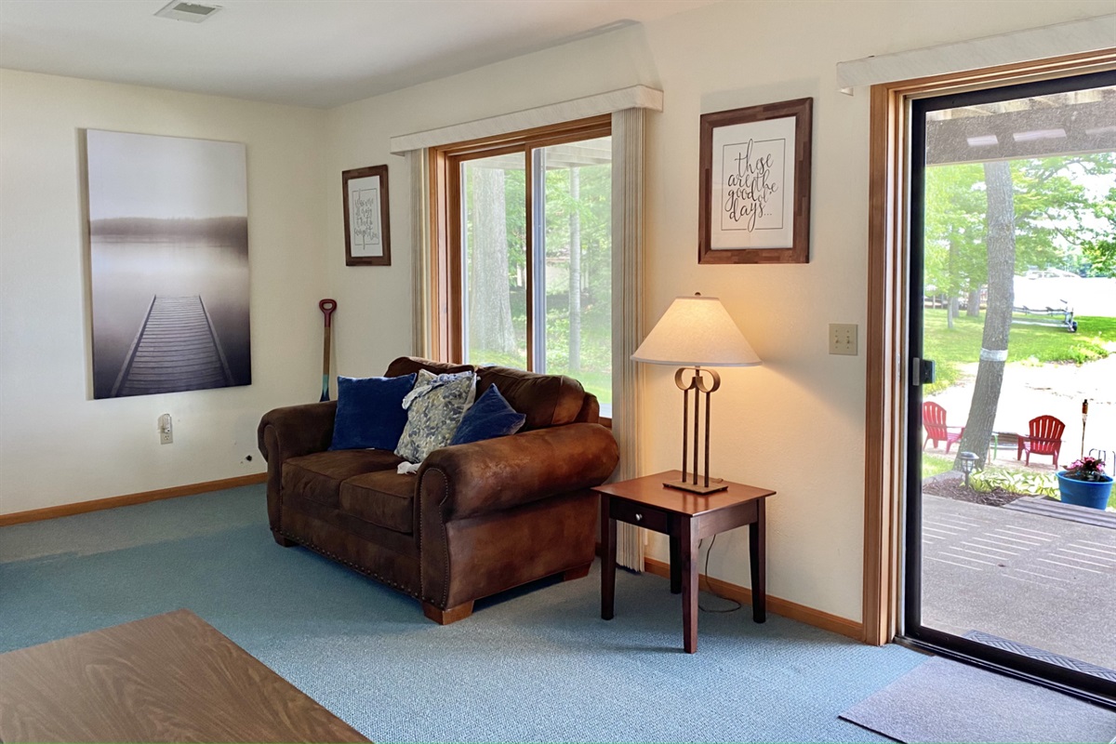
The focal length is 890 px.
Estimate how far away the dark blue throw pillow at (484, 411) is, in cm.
382.4
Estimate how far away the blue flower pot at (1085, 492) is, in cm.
285.7
